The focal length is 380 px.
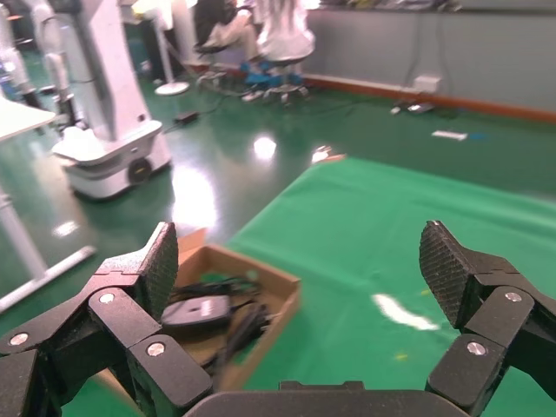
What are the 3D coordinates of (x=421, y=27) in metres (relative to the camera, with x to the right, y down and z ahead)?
(1.128, -1.423, 2.970)

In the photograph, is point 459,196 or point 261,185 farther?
point 261,185

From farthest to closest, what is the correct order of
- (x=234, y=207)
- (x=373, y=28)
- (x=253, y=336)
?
(x=373, y=28), (x=234, y=207), (x=253, y=336)

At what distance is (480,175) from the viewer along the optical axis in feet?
7.485

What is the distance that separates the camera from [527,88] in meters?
2.786

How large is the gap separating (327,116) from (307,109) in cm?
23.8

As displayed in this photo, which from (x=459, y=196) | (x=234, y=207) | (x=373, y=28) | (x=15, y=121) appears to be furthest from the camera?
(x=373, y=28)

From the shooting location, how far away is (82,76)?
6.177 feet

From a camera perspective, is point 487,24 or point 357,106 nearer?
point 487,24

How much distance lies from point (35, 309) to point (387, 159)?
2.117m

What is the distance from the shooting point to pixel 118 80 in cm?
200.8

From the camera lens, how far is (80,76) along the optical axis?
74.15 inches

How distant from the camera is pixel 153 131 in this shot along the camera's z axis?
88.36 inches

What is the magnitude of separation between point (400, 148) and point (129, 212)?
5.920 feet

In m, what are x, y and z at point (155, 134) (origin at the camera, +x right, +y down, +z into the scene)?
(-0.738, -0.446, 2.268)

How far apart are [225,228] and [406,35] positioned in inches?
89.31

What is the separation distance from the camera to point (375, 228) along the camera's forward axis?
2.251 feet

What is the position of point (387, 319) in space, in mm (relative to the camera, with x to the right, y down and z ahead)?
(153, 156, 529)

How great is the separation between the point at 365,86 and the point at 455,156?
1304mm

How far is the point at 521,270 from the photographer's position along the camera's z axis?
23.15 inches

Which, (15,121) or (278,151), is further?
(278,151)

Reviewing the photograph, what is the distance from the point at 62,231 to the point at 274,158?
134.1cm

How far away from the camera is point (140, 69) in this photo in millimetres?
4180
